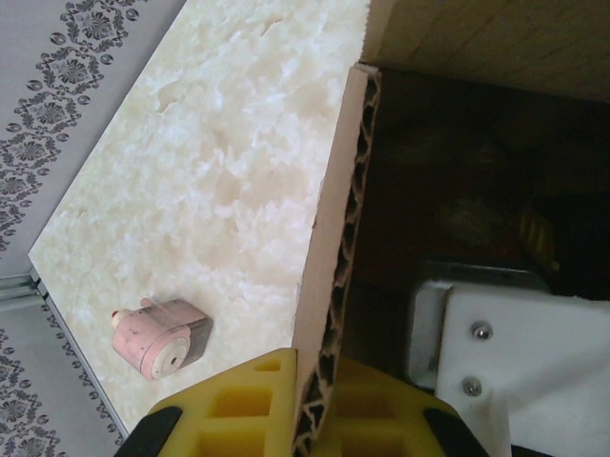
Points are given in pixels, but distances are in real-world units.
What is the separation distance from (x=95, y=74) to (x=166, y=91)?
0.083 m

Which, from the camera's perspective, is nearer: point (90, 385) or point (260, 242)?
point (260, 242)

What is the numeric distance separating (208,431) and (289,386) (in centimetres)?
1.8

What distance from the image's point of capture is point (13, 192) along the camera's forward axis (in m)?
0.493

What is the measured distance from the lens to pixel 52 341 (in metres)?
0.617

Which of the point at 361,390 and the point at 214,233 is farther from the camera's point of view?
the point at 214,233

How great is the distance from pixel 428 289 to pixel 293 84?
317 mm

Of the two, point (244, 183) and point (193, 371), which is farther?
point (193, 371)

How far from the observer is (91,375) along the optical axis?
0.601 m

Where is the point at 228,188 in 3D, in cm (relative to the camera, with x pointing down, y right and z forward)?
(-4.8, -7.9, 42.0)

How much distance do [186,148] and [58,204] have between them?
0.258 meters

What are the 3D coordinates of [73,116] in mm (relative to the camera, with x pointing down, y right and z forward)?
(-144, -281, 464)

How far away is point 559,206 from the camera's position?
0.492 ft

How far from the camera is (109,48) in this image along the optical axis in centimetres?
42.6

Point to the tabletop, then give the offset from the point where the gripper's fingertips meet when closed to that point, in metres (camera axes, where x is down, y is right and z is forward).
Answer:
(220, 143), offset (-0.134, -0.089, 0.328)

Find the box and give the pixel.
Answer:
(348, 219)

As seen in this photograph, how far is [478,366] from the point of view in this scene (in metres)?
0.108

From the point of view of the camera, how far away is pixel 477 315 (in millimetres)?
107

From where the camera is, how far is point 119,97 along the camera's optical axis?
48.4 cm
